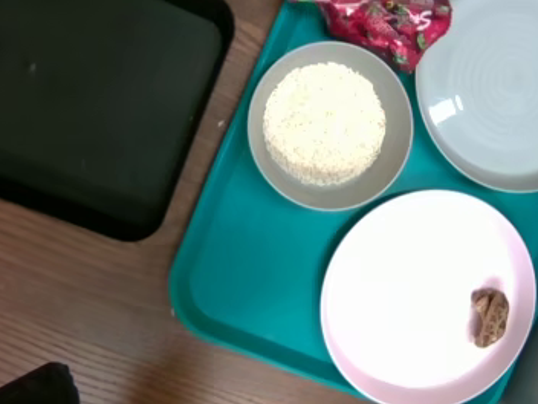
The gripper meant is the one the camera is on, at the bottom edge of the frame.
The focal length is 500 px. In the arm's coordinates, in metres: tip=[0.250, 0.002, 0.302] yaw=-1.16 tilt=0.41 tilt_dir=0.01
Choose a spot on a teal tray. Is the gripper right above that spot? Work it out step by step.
Teal tray: pixel (259, 242)
Going straight down, the gripper lands at: (246, 225)
Offset right in the image ≈ 0.011 m
Offset up in the image ≈ -0.013 m
Image right, in the arm's axes = (cos(yaw), sin(yaw)) = (cos(-1.16), sin(-1.16)) = (0.399, -0.917)
Image up, in the arm's axes = (-sin(yaw), cos(yaw)) = (0.917, 0.399)
Move = offset right × image right + offset up × image up = 0.011 × (0.399, -0.917) + (-0.013) × (0.917, 0.399) = (-0.008, -0.015) m
Goal = tip + move = (0.250, 0.002) + (-0.008, -0.015) = (0.242, -0.013) m
Distance to move = √((-0.008)² + (-0.015)²) = 0.017 m
Lined up (within 0.02 m)? 0.017 < 0.02, so yes
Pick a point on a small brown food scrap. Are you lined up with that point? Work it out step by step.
Small brown food scrap: pixel (489, 303)
Going straight down, the gripper lands at: (246, 225)
Offset right in the image ≈ 0.206 m
Offset up in the image ≈ -0.066 m
Image right, in the arm's axes = (cos(yaw), sin(yaw)) = (cos(-1.16), sin(-1.16)) = (0.399, -0.917)
Image up, in the arm's axes = (-sin(yaw), cos(yaw)) = (0.917, 0.399)
Move = offset right × image right + offset up × image up = 0.206 × (0.399, -0.917) + (-0.066) × (0.917, 0.399) = (0.022, -0.215) m
Goal = tip + move = (0.250, 0.002) + (0.022, -0.215) = (0.272, -0.213) m
Distance to move = √(0.022² + (-0.215)²) = 0.216 m
Lined up (within 0.02 m)? 0.216 ≥ 0.02, so no
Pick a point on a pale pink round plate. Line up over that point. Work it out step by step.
Pale pink round plate: pixel (436, 245)
Going straight down, the gripper lands at: (246, 225)
Offset right in the image ≈ 0.158 m
Offset up in the image ≈ -0.016 m
Image right, in the arm's axes = (cos(yaw), sin(yaw)) = (cos(-1.16), sin(-1.16)) = (0.399, -0.917)
Image up, in the arm's axes = (-sin(yaw), cos(yaw)) = (0.917, 0.399)
Move = offset right × image right + offset up × image up = 0.158 × (0.399, -0.917) + (-0.016) × (0.917, 0.399) = (0.048, -0.151) m
Goal = tip + move = (0.250, 0.002) + (0.048, -0.151) = (0.298, -0.149) m
Distance to move = √(0.048² + (-0.151)²) = 0.158 m
Lined up before moving (within 0.02 m)? 0.158 ≥ 0.02, so no
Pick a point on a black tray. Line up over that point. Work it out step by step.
Black tray: pixel (25, 52)
Going straight down, the gripper lands at: (246, 225)
Offset right in the image ≈ -0.163 m
Offset up in the image ≈ 0.129 m
Image right, in the arm's axes = (cos(yaw), sin(yaw)) = (cos(-1.16), sin(-1.16)) = (0.399, -0.917)
Image up, in the arm's axes = (-sin(yaw), cos(yaw)) = (0.917, 0.399)
Move = offset right × image right + offset up × image up = -0.163 × (0.399, -0.917) + 0.129 × (0.917, 0.399) = (0.053, 0.201) m
Goal = tip + move = (0.250, 0.002) + (0.053, 0.201) = (0.303, 0.203) m
Distance to move = √(0.053² + 0.201²) = 0.208 m
Lined up before moving (within 0.02 m)? 0.208 ≥ 0.02, so no
